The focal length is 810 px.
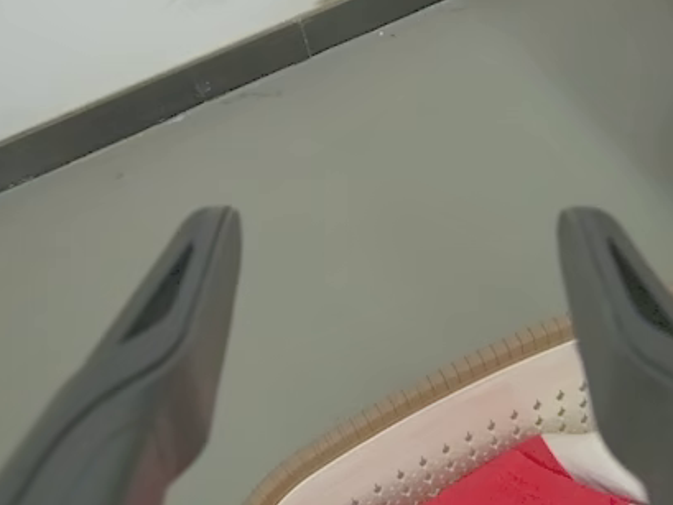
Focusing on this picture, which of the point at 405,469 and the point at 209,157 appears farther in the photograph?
the point at 209,157

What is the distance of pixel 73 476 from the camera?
72 millimetres

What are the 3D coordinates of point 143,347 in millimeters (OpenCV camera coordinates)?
(-19, 10, 85)

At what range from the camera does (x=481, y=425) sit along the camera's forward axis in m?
0.389

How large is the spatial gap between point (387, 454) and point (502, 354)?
0.071 meters

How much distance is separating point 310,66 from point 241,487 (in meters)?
0.413

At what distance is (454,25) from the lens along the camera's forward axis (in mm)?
769

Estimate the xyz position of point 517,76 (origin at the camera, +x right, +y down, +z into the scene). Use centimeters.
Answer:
(16.4, -16.0, 70.8)

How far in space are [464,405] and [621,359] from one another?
30.7cm

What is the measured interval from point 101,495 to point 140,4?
677mm

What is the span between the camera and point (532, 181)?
24.87 inches

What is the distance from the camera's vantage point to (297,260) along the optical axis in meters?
0.637

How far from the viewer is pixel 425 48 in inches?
29.79

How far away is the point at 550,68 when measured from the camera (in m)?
0.708

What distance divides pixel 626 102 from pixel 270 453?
15.97 inches

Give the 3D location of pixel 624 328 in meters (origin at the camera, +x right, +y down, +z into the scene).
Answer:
(0.029, 0.008, 0.079)

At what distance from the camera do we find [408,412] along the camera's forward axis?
0.367 metres

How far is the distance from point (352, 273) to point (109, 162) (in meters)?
0.279

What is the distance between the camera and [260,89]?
0.772 metres
